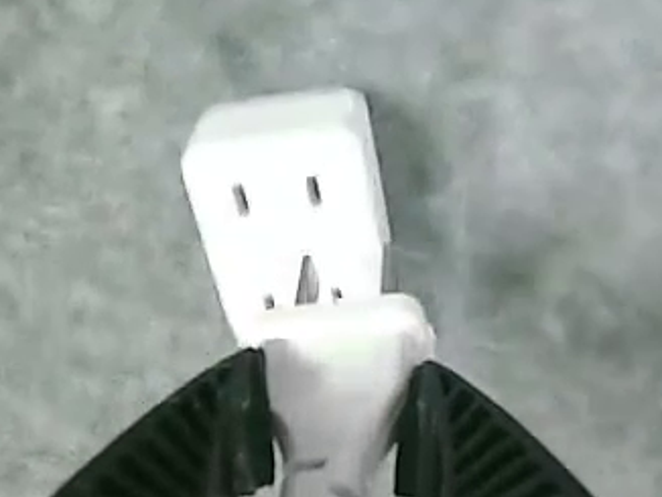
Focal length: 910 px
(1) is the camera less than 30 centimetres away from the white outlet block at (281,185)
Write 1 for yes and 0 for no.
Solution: 1
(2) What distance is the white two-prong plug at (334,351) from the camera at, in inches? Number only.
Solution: 4.7
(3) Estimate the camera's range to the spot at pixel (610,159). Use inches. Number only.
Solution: 6.2
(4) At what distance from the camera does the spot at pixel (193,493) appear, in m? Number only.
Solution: 0.099
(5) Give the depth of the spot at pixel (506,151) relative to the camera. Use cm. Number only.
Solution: 15.9
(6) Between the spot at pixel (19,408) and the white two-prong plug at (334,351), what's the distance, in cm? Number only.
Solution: 10.7
